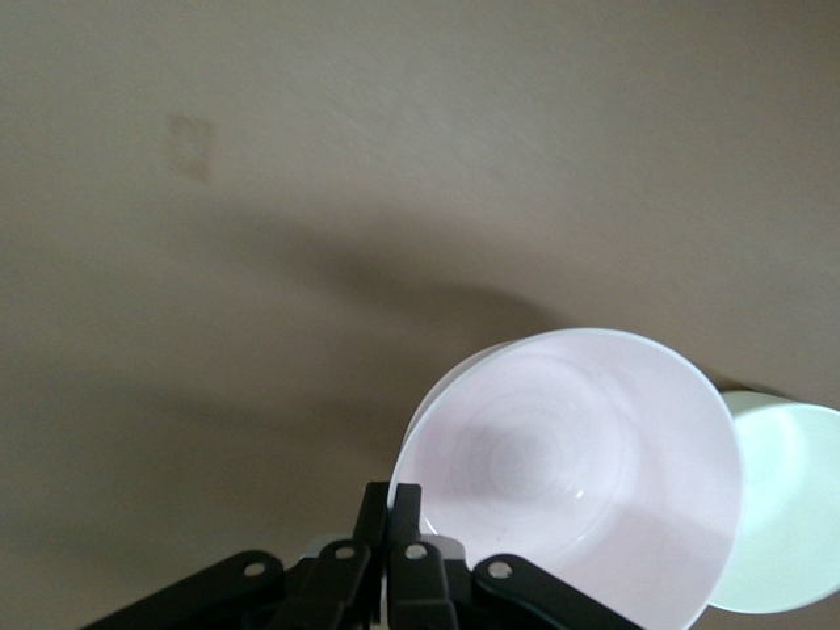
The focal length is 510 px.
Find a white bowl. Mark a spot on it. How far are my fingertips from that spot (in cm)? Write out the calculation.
Where the fingertips would meet: pixel (392, 513), depth ≈ 16.4 cm
White bowl: pixel (575, 452), depth ≈ 20.7 cm
Forward = object depth - fingertip depth = 20.7 - 16.4 = 4.3 cm
Right of the fingertips ≈ 7.2 cm
Down from the fingertips ≈ -0.9 cm
Total distance = √(forward² + right² + down²) = √(4.3² + 7.2² + (-0.9)²) = 8.4 cm
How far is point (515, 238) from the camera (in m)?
0.26
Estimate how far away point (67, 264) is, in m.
0.26
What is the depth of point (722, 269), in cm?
26.5
